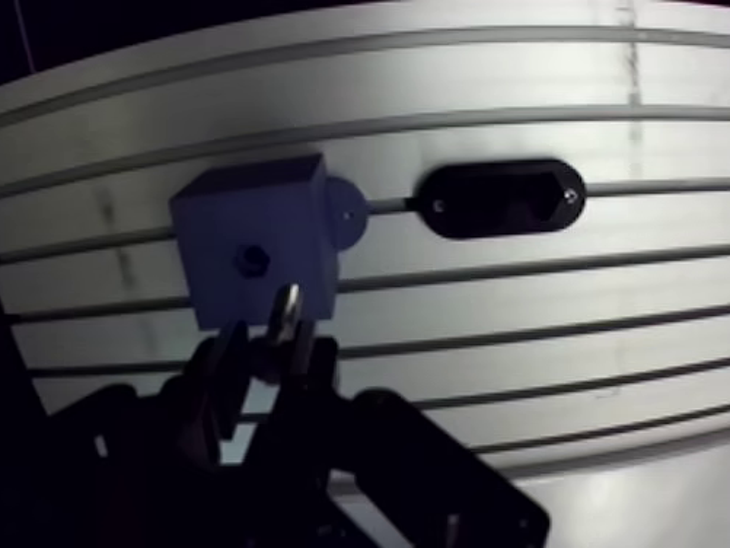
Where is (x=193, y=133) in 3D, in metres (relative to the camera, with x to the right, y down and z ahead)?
(-0.105, -0.086, 0.324)

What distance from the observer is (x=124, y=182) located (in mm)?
335

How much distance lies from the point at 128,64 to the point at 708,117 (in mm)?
378

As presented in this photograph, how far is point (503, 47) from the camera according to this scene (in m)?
0.301

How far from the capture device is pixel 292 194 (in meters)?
0.266

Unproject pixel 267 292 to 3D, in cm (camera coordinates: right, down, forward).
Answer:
(-5.0, 0.9, 28.6)

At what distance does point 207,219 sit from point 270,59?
0.365 feet

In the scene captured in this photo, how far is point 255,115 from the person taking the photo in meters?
0.320

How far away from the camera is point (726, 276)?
35.4cm

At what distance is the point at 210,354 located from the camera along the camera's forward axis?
0.150 metres

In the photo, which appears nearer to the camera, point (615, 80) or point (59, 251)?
point (615, 80)

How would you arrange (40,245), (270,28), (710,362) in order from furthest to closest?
(710,362), (40,245), (270,28)

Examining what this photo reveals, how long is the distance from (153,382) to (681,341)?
0.402 metres

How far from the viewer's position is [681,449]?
1.340 ft

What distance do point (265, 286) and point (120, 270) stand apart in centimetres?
14.0

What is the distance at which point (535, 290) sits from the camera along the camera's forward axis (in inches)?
14.21

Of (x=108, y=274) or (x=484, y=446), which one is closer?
(x=108, y=274)

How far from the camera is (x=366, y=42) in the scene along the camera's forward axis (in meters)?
0.309

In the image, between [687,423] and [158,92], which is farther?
[687,423]

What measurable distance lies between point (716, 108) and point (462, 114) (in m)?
0.181

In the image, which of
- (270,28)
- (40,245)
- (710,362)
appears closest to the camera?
(270,28)

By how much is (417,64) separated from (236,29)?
10.8cm

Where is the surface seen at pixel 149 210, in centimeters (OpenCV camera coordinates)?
(-14.0, -4.2, 34.2)
